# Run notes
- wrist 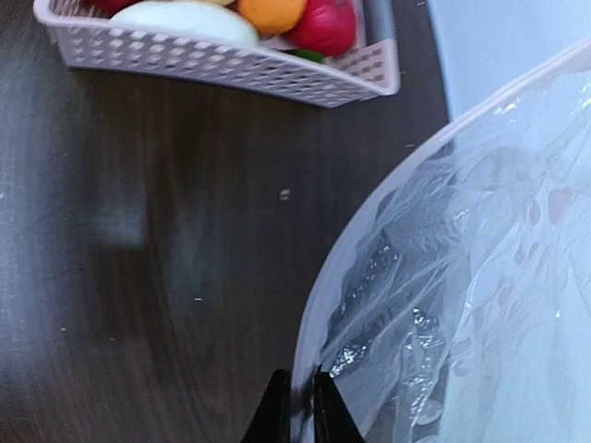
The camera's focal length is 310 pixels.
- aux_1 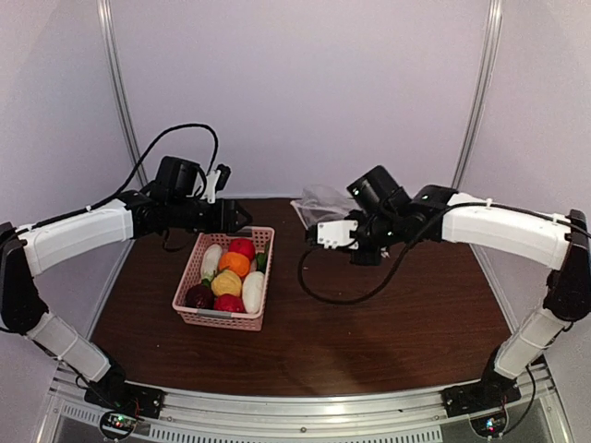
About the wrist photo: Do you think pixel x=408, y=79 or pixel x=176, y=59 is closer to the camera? Pixel x=176, y=59.
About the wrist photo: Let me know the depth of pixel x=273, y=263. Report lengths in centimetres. Roughly 29.8 centimeters.
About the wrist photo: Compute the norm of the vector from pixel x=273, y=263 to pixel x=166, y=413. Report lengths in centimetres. Roughly 18.0 centimeters.
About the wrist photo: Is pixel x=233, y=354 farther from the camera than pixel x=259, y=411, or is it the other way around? Pixel x=233, y=354.
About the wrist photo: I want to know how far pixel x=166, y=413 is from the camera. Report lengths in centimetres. Roughly 23.1 centimeters.
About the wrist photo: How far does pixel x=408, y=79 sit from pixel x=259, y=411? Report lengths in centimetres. Roughly 48.2 centimeters.
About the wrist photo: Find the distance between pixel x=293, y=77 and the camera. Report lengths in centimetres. Roughly 24.1 centimeters.
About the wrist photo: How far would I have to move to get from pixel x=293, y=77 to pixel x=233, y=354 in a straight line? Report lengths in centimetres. Roughly 25.1 centimeters.
